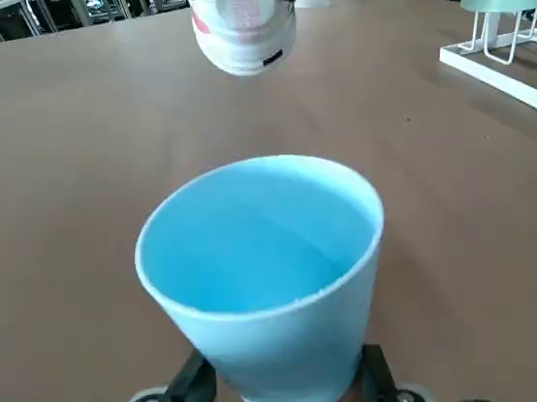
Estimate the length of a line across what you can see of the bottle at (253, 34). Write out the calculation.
Actual size: about 6.3 cm
Opposite edges: (195, 34), (295, 34)
Size in pixels = 295 - 195 = 100 px
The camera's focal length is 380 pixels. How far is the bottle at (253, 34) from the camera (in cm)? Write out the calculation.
Distance = focal length * actual size / size in pixels = 380 * 6.3 / 100 = 23.9 cm
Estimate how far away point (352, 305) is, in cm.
10.6
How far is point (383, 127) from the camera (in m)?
0.339
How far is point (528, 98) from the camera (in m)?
0.338
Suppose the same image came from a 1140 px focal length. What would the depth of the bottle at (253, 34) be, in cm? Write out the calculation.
Distance = focal length * actual size / size in pixels = 1140 * 6.3 / 100 = 71.8 cm
